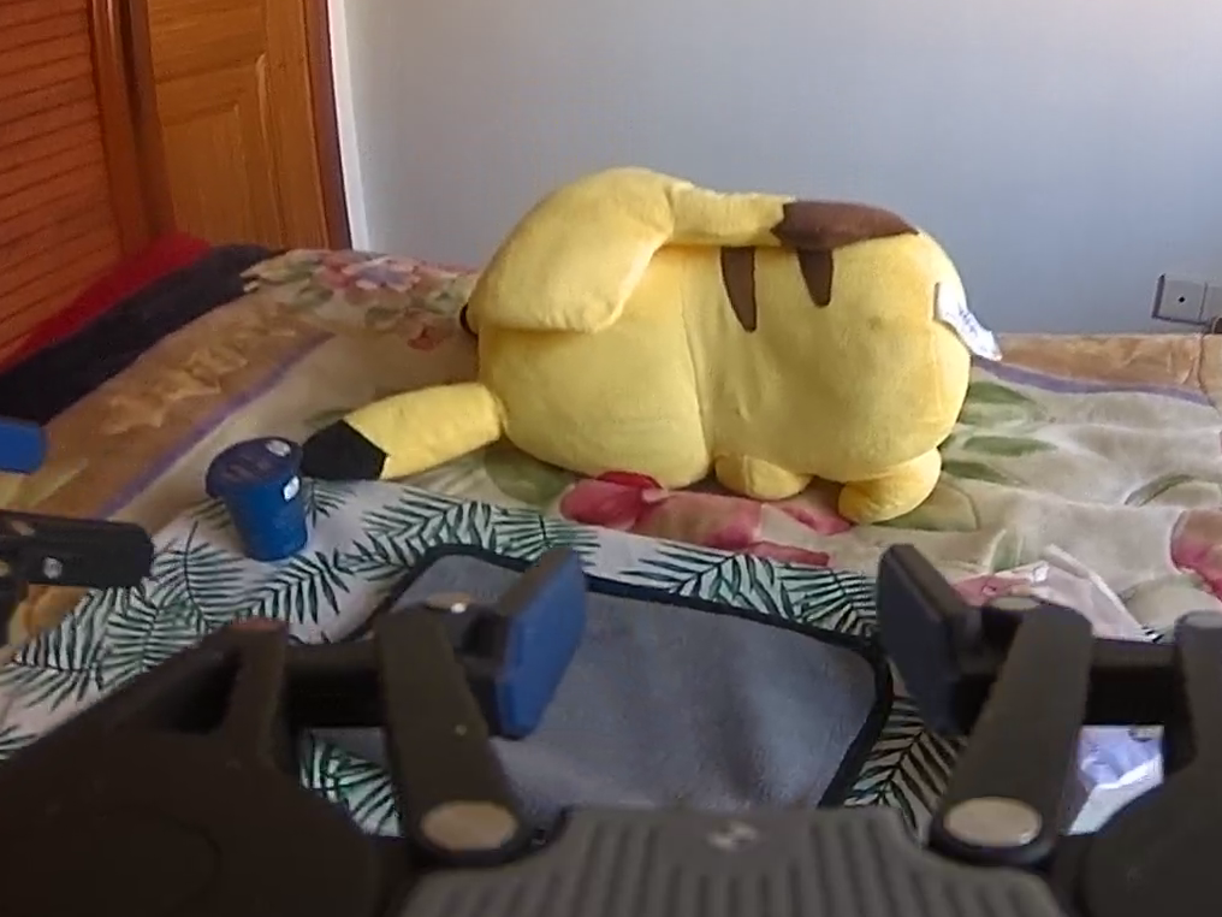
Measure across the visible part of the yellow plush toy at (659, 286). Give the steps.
Real size ≈ 21.5 cm
Edges: (644, 474), (669, 178)
Size in the image = sqrt((669 - 644)^2 + (474 - 178)^2) = 297 px
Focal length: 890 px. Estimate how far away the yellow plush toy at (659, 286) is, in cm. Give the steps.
Depth = focal length * real size / size in the image = 890 * 21.5 / 297 = 64.4 cm
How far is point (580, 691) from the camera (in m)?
0.43
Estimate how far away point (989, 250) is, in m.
1.55
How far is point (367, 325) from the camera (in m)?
0.86
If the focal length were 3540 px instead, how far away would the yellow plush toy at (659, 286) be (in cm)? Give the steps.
Depth = focal length * real size / size in the image = 3540 * 21.5 / 297 = 256.3 cm
